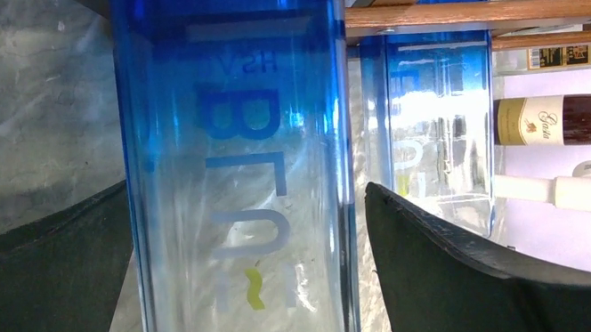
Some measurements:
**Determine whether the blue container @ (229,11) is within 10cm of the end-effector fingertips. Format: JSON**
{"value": true}

